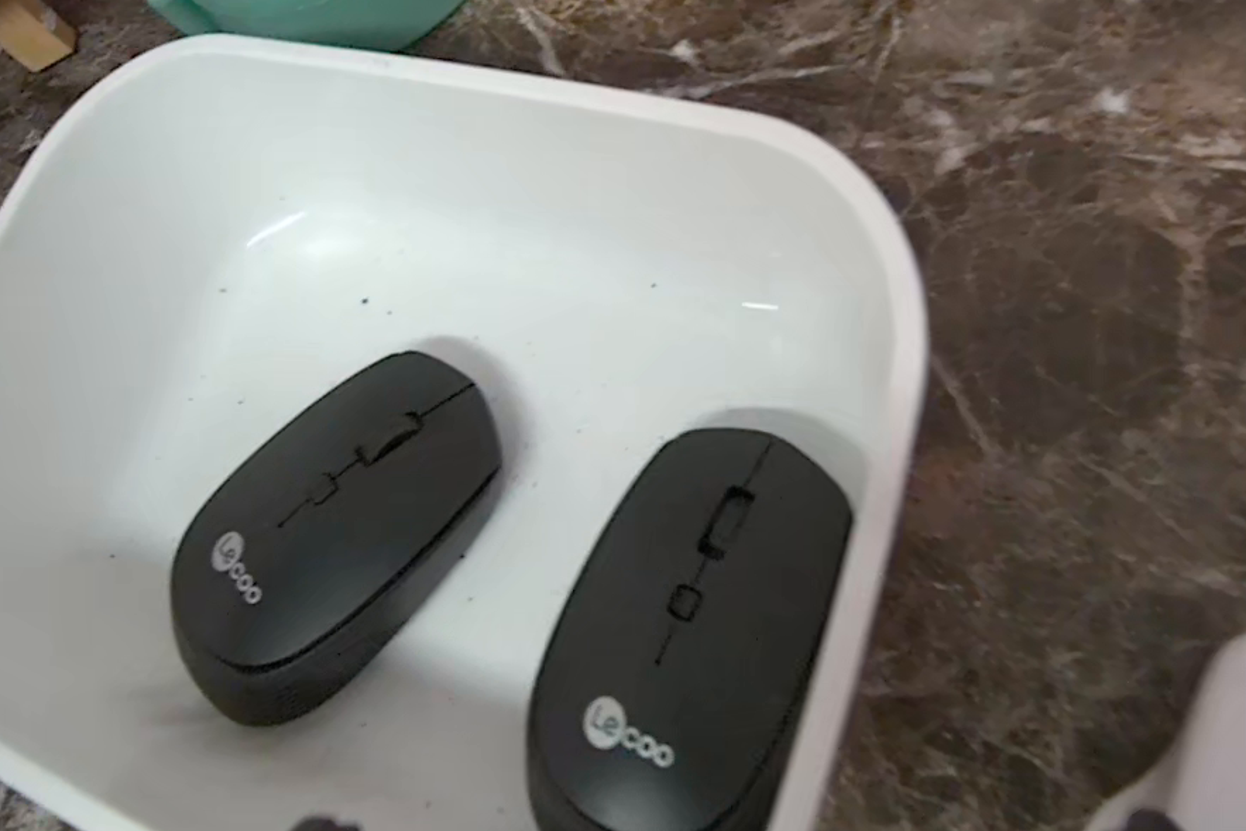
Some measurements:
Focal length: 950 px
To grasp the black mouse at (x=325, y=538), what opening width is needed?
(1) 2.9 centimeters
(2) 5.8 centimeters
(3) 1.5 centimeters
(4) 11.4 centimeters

2

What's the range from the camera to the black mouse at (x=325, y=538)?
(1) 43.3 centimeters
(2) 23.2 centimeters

2

